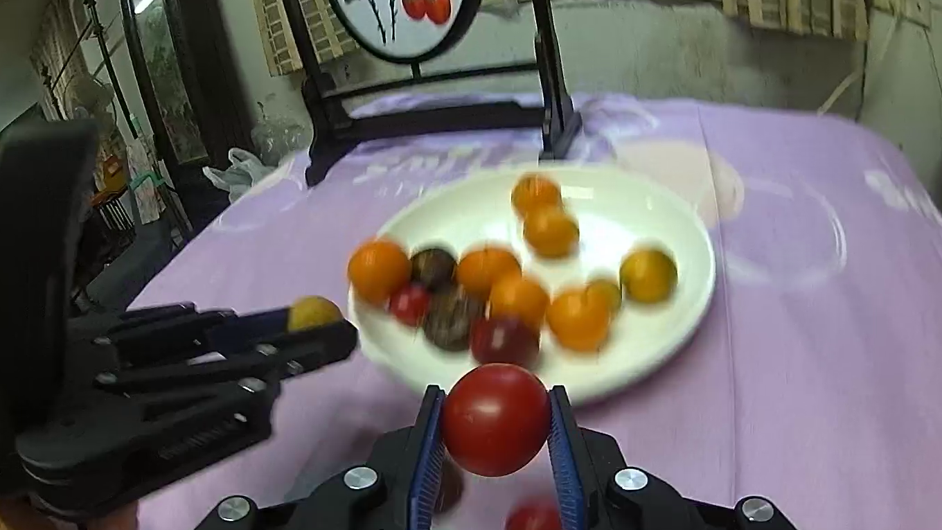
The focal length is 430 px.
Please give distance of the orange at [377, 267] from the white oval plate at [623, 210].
Approx. 200 mm

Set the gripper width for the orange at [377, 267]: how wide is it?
Approx. 43 mm

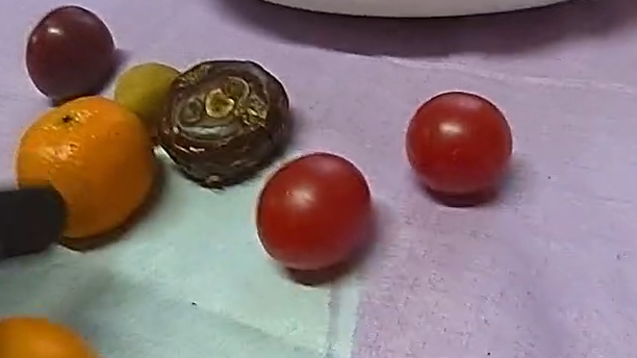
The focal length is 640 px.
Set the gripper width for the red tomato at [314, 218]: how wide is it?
Approx. 29 mm

